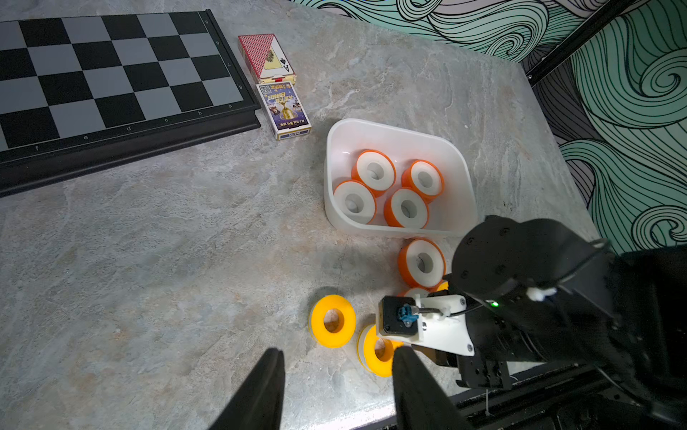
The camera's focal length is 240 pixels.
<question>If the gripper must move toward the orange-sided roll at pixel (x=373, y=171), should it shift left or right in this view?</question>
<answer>right</answer>
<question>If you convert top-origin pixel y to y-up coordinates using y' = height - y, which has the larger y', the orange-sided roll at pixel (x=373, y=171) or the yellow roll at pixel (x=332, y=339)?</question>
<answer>the orange-sided roll</answer>
